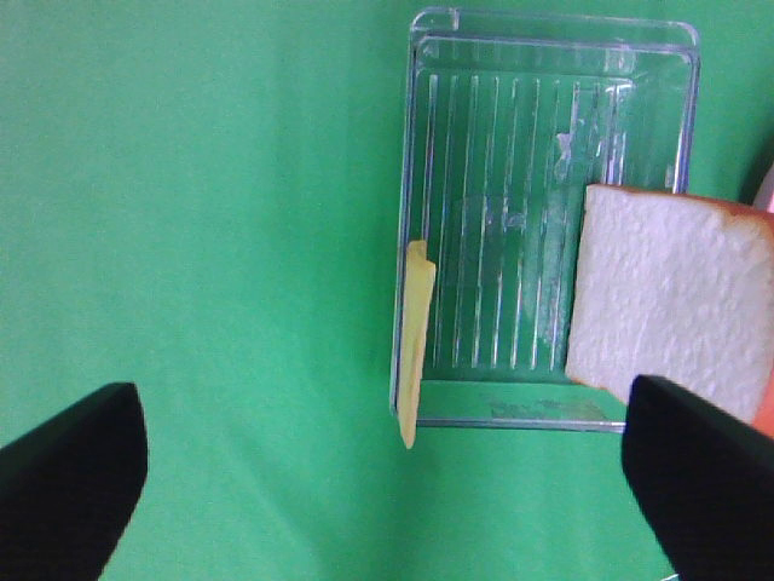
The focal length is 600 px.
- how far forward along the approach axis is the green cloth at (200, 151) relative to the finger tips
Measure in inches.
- 8.4in
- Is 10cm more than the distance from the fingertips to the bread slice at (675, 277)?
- nope
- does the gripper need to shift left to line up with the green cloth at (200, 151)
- yep
